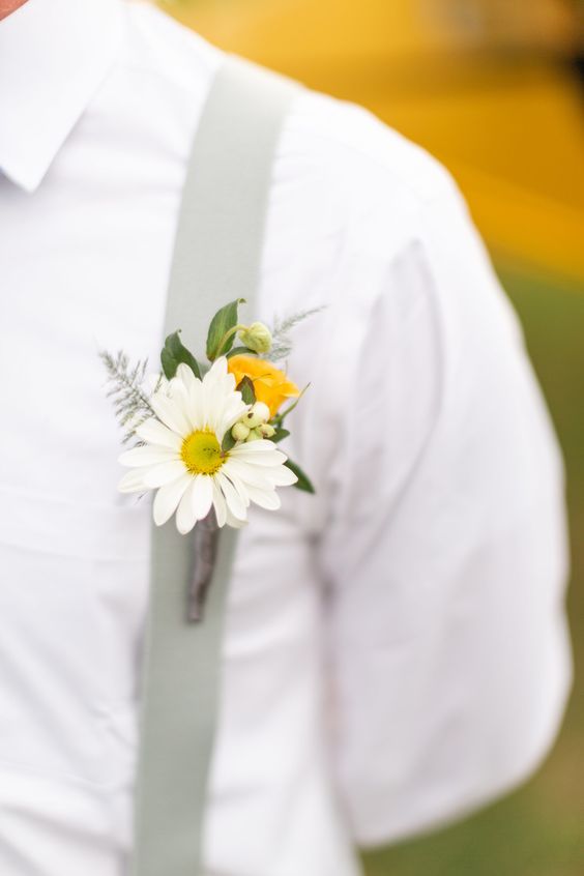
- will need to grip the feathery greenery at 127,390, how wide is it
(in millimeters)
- 23 mm
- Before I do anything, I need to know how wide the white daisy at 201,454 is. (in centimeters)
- 6.5 cm
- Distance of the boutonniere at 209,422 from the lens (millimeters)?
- 663 mm
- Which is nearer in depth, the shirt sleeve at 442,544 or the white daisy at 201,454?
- The white daisy
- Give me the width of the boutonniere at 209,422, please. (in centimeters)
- 9.0 cm
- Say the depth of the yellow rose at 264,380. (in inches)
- 26.9 in
